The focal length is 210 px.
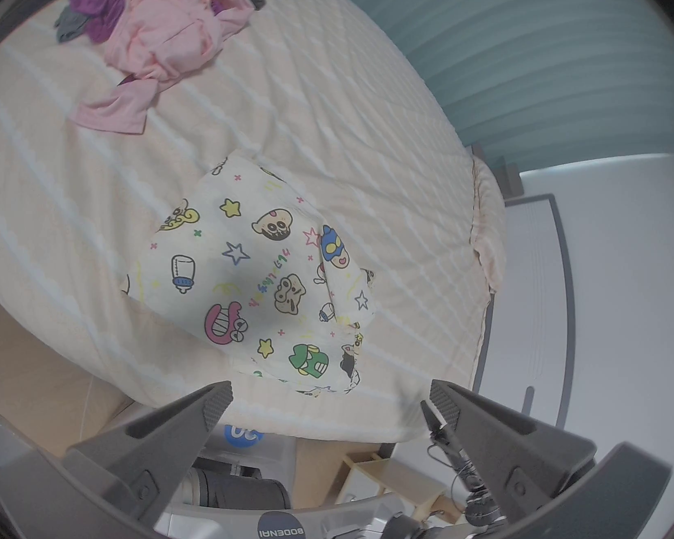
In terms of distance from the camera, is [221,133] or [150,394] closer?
[150,394]

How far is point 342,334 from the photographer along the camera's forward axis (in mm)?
292

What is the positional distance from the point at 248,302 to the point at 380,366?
29.4 cm

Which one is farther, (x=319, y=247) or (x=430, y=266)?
(x=430, y=266)

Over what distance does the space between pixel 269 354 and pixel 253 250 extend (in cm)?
11.8

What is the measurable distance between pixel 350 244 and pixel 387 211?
140 mm

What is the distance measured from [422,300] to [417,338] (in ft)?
0.316

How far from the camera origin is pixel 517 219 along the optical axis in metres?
1.112

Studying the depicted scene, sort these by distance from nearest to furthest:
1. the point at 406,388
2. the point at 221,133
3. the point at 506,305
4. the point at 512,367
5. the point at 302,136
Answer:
the point at 221,133 → the point at 302,136 → the point at 406,388 → the point at 512,367 → the point at 506,305

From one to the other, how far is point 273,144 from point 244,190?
116 mm

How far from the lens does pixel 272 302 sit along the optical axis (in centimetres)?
23.0

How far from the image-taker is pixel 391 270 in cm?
42.7

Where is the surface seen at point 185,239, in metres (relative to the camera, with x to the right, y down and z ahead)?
(-0.144, -0.030, 0.173)

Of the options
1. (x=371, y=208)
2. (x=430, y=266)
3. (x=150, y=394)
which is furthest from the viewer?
(x=430, y=266)

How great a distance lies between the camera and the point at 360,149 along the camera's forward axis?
0.402 metres

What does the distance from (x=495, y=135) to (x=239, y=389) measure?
192.3 centimetres

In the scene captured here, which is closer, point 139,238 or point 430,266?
point 139,238

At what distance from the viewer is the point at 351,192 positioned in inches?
14.43

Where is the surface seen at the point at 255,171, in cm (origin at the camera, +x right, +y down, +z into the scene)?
(-9.3, -11.4, 22.2)

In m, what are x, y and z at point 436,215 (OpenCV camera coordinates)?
(0.297, -0.162, 0.595)

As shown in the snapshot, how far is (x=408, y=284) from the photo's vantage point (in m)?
0.468

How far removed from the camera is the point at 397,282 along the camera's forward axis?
441mm

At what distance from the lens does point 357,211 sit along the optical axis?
0.373m
